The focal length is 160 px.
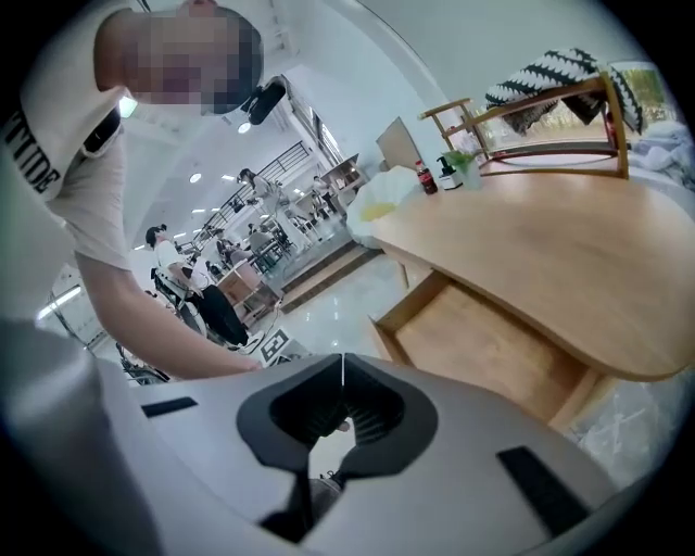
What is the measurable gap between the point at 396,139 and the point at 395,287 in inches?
53.14

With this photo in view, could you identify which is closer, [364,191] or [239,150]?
[364,191]

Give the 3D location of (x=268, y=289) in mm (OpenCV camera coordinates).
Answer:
(-1125, 235, 2249)

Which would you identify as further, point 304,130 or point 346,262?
point 304,130

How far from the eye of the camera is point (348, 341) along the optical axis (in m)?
0.98

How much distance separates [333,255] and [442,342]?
172.4 centimetres

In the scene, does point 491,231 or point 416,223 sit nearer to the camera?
point 491,231

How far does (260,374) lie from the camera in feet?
0.23

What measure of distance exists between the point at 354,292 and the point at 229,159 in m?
7.28

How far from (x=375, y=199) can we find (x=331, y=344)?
1.52 m

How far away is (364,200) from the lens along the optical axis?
1.75 metres

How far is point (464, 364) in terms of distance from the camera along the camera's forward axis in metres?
0.21

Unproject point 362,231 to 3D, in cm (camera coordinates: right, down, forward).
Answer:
(15.4, -39.7, 153.4)

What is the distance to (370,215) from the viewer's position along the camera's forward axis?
5.371 ft

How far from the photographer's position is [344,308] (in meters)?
1.26

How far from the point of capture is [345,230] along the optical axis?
7.320 feet

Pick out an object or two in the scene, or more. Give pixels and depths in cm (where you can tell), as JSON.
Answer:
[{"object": "open drawer", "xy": [489, 337], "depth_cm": 21.2}, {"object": "wooden chair", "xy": [543, 97]}]

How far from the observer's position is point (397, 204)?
4.880 feet
